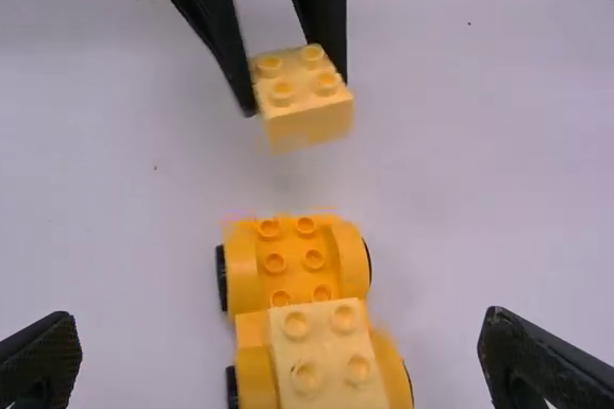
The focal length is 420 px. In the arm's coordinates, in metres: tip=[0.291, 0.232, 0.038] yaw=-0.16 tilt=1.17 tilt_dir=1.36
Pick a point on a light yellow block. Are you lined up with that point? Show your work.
Light yellow block: at (329, 377)
Where the gripper would land if lowered straight down: (263, 385)
Gap right in the picture ≈ 0.019 m
Gap up in the picture ≈ 0.001 m
Picture right, in the arm's axes = (cos(yaw), sin(yaw)) = (cos(-0.16), sin(-0.16)) = (0.987, -0.159)
Picture up, in the arm's axes = (-sin(yaw), cos(yaw)) = (0.159, 0.987)
Move = gap right * picture right + gap up * picture up = 0.019 * (0.987, -0.159) + 0.001 * (0.159, 0.987) = (0.019, -0.002) m
New position = tip + move = (0.291, 0.232) + (0.019, -0.002) = (0.310, 0.230) m
Length of the move = sqrt(0.019^2 + (-0.002)^2) = 0.019 m
Lined up (within 0.02 m)? 0.019 < 0.02, so yes
